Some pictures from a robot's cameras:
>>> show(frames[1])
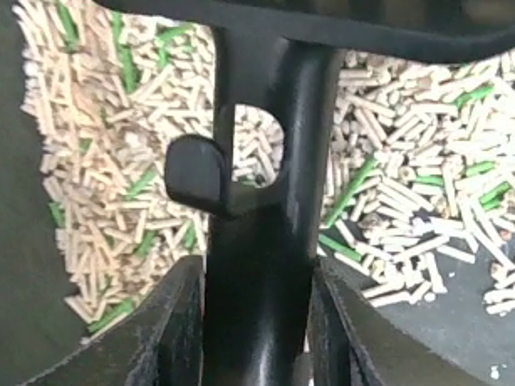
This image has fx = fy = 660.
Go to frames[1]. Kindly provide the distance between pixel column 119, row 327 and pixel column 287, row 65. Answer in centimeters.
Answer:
Roughly 5.6 cm
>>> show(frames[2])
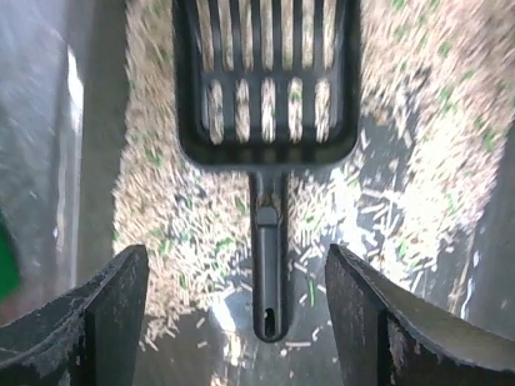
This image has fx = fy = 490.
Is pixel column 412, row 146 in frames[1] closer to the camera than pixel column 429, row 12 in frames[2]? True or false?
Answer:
True
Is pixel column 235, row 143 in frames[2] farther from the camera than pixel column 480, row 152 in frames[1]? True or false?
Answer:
True
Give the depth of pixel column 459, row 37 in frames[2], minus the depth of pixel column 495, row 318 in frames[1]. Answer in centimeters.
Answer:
11.3 cm
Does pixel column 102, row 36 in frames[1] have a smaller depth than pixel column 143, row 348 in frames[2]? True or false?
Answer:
True
